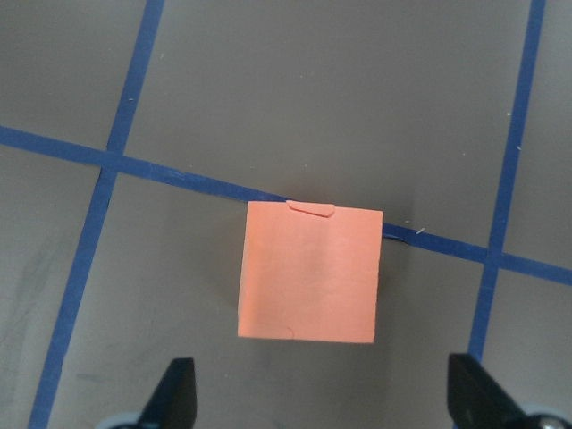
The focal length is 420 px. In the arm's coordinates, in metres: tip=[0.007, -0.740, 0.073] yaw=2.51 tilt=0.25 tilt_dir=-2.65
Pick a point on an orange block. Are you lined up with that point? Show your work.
Orange block: pixel (308, 279)
Where the gripper would land: (295, 332)
Gap right in the image: about 0.000 m
Gap up in the image: about 0.032 m
Image right, in the arm's axes = (cos(yaw), sin(yaw)) = (cos(2.51), sin(2.51)) = (-0.807, 0.590)
Image up, in the arm's axes = (-sin(yaw), cos(yaw)) = (-0.590, -0.807)
Move = gap right * image right + gap up * image up = 0.000 * (-0.807, 0.590) + 0.032 * (-0.590, -0.807) = (-0.019, -0.026) m
Goal = tip + move = (0.007, -0.740) + (-0.019, -0.026) = (-0.012, -0.766) m
Length of the move = sqrt((-0.019)^2 + (-0.026)^2) = 0.032 m
Lined up (within 0.02 m)? 0.032 >= 0.02, so no
